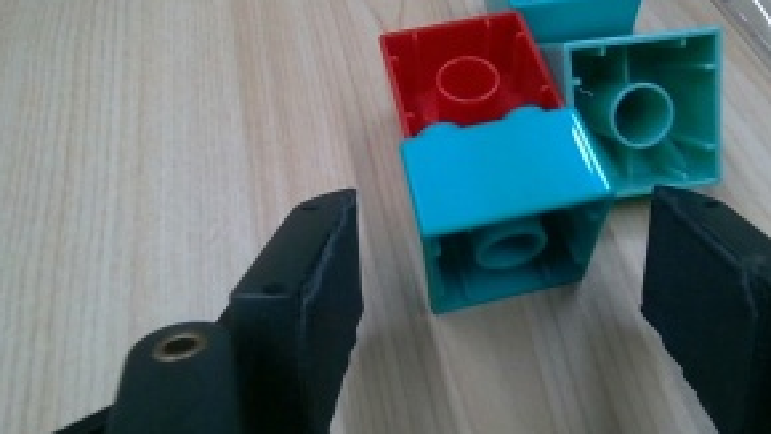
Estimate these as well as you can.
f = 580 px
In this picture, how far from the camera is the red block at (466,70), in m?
about 0.119 meters
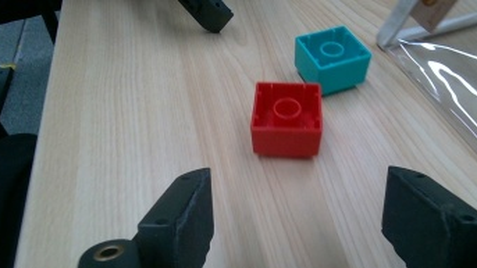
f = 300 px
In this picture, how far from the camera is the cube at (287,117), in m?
about 0.137 meters
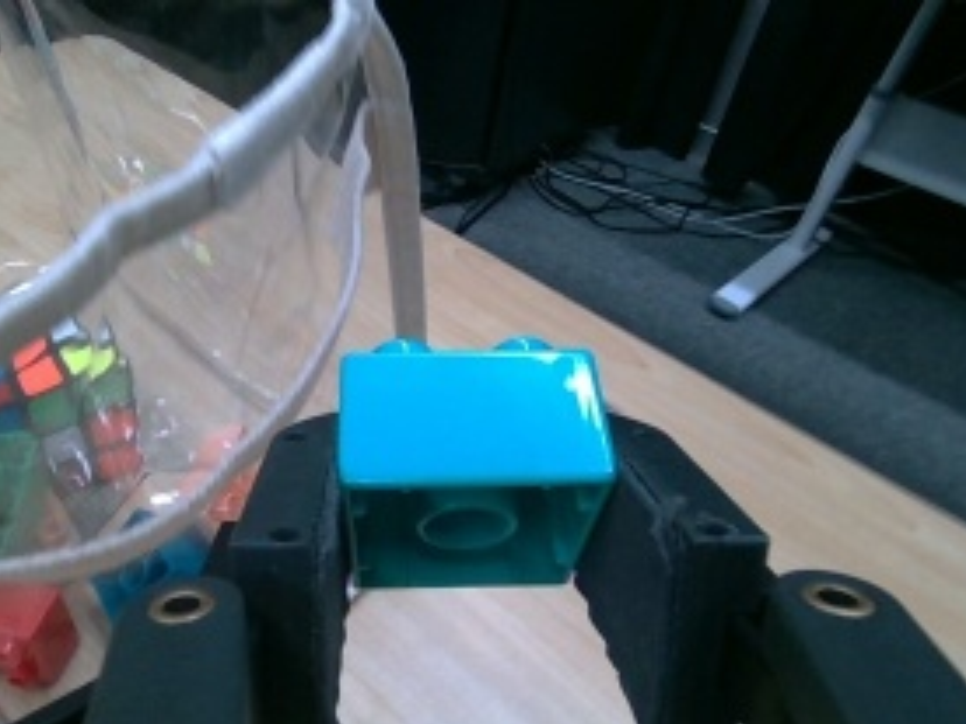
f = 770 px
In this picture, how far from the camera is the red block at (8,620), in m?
about 0.234 meters
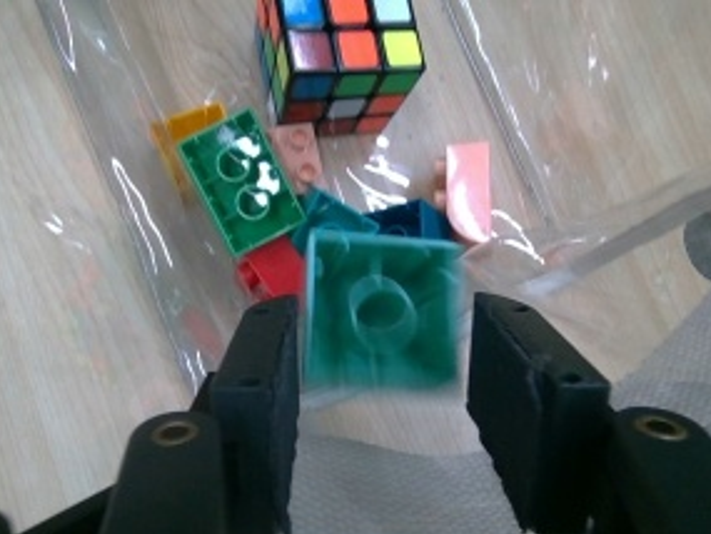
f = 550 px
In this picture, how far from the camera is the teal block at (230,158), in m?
about 0.209 meters
